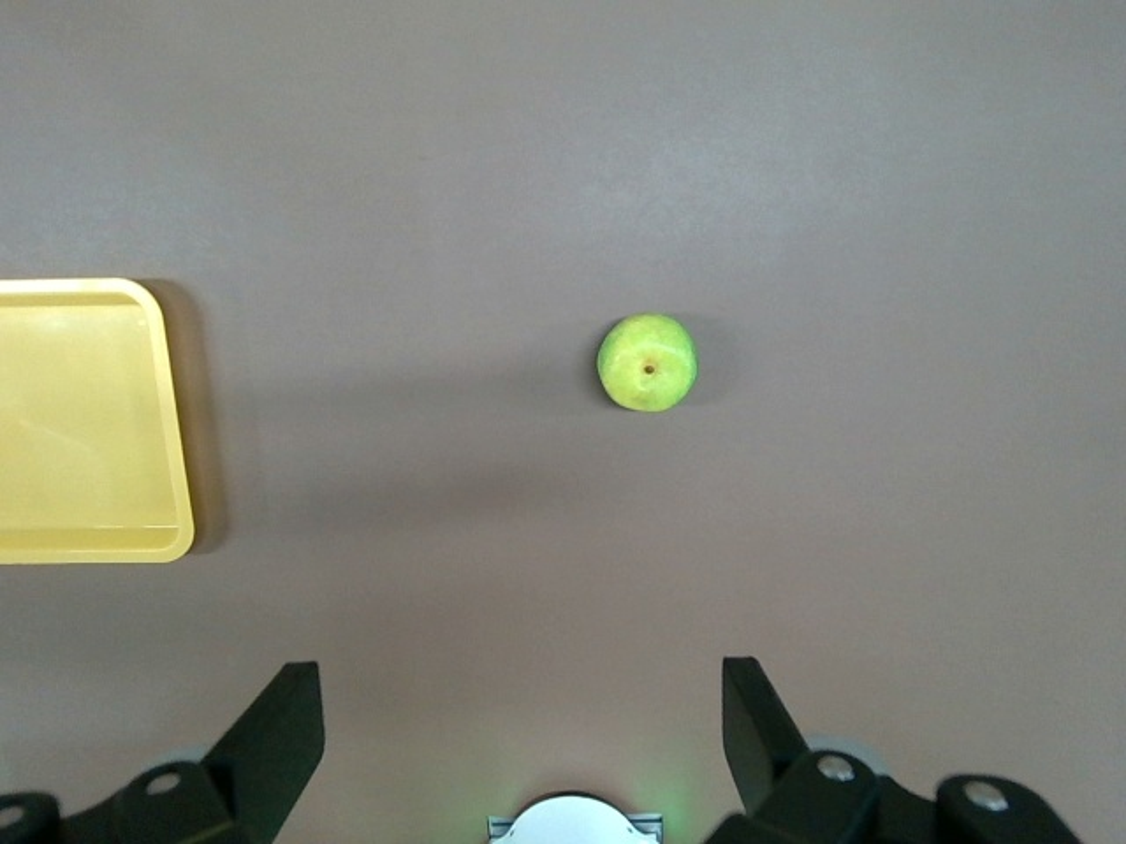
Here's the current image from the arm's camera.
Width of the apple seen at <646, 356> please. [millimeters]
approximately 79 mm
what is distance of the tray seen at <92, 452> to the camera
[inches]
approximately 25.4 in
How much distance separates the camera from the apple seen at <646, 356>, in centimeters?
approximately 54.3 cm
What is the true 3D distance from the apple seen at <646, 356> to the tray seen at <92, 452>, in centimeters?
approximately 53.4 cm
